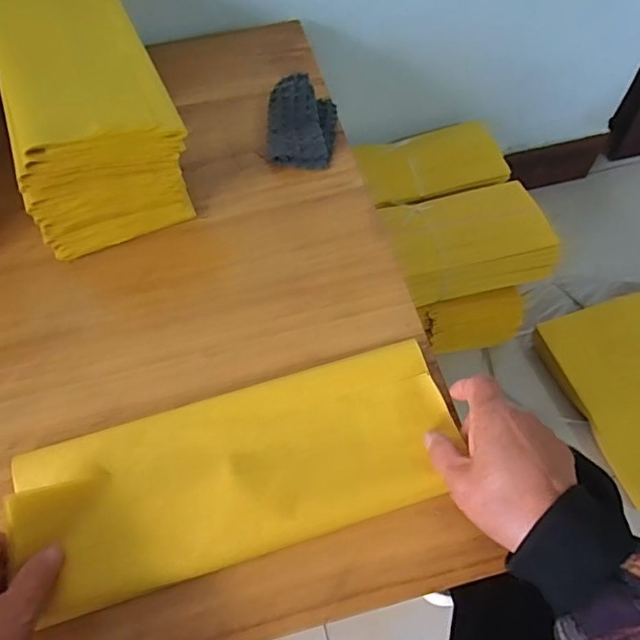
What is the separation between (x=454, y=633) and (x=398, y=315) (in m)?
0.248

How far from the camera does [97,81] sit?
44.3 centimetres

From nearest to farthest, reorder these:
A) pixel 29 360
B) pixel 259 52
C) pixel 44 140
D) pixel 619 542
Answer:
1. pixel 619 542
2. pixel 44 140
3. pixel 29 360
4. pixel 259 52

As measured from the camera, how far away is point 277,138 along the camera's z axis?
542mm

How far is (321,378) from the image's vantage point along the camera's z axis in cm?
41.4

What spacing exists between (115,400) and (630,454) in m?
0.786

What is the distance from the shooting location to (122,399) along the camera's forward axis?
0.427 meters

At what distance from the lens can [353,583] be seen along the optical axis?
0.352 meters

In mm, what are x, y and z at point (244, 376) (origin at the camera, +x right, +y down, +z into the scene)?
(-62, 46, 437)

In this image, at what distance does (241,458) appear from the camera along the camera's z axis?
383mm

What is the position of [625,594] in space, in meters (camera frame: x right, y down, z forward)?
(0.152, 0.137, 0.265)

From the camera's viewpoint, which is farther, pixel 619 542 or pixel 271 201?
pixel 271 201

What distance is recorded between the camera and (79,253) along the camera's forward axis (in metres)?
0.502

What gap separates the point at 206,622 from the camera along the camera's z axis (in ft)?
1.134

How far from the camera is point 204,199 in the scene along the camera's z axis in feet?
1.744

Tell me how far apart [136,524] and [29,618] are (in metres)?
0.079

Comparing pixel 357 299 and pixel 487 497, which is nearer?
pixel 487 497

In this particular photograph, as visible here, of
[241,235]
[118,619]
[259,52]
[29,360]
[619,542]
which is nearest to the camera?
[619,542]

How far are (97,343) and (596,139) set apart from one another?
102.9 centimetres

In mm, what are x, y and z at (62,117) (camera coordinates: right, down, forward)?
(-198, -155, 410)

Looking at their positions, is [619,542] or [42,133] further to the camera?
[42,133]

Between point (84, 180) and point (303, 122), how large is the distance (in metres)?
0.232

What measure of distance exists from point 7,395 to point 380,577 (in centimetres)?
32.2
